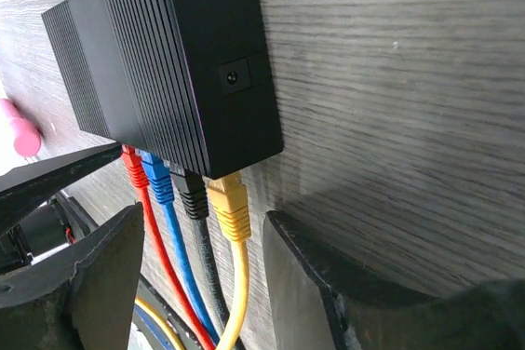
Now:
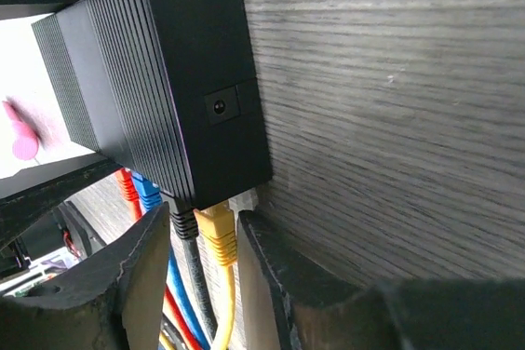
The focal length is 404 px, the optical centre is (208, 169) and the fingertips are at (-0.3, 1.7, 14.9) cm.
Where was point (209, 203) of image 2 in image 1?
[222, 173]
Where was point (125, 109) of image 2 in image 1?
[138, 90]
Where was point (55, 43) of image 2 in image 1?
[66, 31]
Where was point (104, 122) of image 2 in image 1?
[115, 108]
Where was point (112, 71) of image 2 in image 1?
[125, 52]
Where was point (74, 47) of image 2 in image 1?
[86, 32]
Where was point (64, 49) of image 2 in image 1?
[75, 36]
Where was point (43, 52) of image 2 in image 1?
[52, 42]
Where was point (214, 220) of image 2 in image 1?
[227, 194]
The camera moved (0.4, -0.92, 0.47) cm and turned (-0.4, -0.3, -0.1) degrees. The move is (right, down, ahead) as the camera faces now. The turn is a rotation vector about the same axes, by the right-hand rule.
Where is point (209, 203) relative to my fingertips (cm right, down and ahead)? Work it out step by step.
In image 1: (222, 173)
Lens distortion: small
Corrected for the turn = (222, 173) rotated by (0.4, 0.3, 0.1) degrees = (224, 170)
Disparity in y = 170 − 203 = -33 px
Pixels from centre = 170 − 169 = 1 px
Depth = (focal length × move down − pixels from centre × move ahead) ÷ disparity = (404 × (-0.92) − 1 × 0.47) ÷ (-33) = (-371.68 − 0.47) ÷ (-33) = -372.15 ÷ (-33) = 11.3 cm
Right of the camera = (x − centre x) × depth ÷ focal length = (209 − 208) × 11.3 ÷ 404 = 0.0 cm
Down from the camera = (y − centre y) × depth ÷ focal length = (203 − 169) × 11.3 ÷ 404 = 1.0 cm
Offset = (right, down, depth) − fingertips = (0.0, 1.0, 11.3) − (-0.3, 1.7, 14.9) = (0.3, -0.7, -3.6) cm
Would closing now pinch that exact spot? no
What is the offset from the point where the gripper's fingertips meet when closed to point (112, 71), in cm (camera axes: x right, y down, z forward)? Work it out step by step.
In image 1: (125, 52)
Lens distortion: small
Corrected for the turn = (125, 52) rotated by (0.4, 0.3, 0.1) degrees = (127, 49)
Disparity in y = 49 − 71 = -22 px
Pixels from centre = 49 − 169 = -120 px
Depth = (focal length × move down − pixels from centre × move ahead) ÷ disparity = (404 × (-0.92) − (-120) × 0.47) ÷ (-22) = (-371.68 − (-56.4)) ÷ (-22) = -315.28 ÷ (-22) = 14.3 cm
Right of the camera = (x − centre x) × depth ÷ focal length = (112 − 208) × 14.3 ÷ 404 = -3.4 cm
Down from the camera = (y − centre y) × depth ÷ focal length = (71 − 169) × 14.3 ÷ 404 = -3.5 cm
Offset = (right, down, depth) − fingertips = (-3.4, -3.5, 14.3) − (-0.3, 1.7, 14.9) = (-3.1, -5.2, -0.6) cm
Would closing now pinch that exact spot? no
